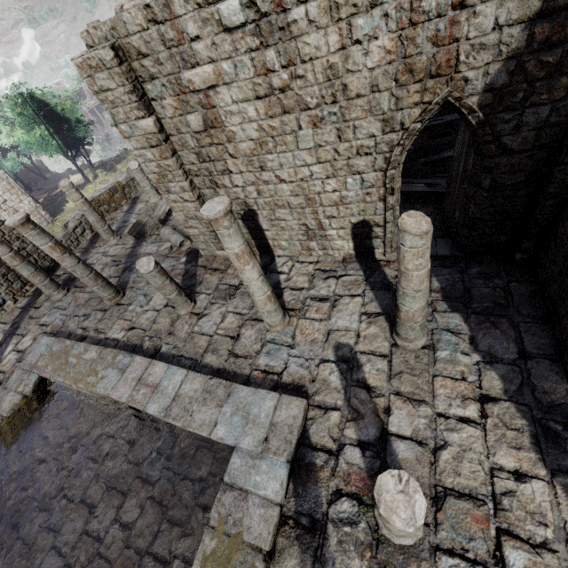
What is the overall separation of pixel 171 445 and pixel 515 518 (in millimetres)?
6745

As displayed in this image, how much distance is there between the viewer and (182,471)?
6.40m

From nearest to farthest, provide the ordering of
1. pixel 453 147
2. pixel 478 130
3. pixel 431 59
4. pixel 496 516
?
pixel 496 516 → pixel 431 59 → pixel 478 130 → pixel 453 147

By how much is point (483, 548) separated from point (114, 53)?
448 inches

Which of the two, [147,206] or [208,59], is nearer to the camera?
[208,59]

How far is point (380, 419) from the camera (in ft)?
18.8

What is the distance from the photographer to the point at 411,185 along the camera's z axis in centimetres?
1008

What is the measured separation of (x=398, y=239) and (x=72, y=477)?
930 cm

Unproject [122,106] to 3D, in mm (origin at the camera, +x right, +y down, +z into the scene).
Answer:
(-4026, -4425, 7098)

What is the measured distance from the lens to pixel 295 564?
15.3 ft

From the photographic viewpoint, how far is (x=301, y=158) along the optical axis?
7.16m

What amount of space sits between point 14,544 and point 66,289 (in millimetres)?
8825

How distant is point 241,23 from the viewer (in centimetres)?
541

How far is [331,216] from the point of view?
8.24 metres

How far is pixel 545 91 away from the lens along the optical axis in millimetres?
4848

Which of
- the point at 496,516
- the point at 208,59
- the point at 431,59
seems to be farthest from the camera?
the point at 208,59

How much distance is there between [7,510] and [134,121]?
10211 millimetres

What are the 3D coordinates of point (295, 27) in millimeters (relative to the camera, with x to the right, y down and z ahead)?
(223, -4765, 5285)

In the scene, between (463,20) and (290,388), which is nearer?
(463,20)

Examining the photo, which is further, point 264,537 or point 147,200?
point 147,200

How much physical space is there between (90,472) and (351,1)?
1131cm

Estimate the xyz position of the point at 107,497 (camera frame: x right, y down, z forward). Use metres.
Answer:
(-4.01, 4.86, 6.47)

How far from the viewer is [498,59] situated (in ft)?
15.6
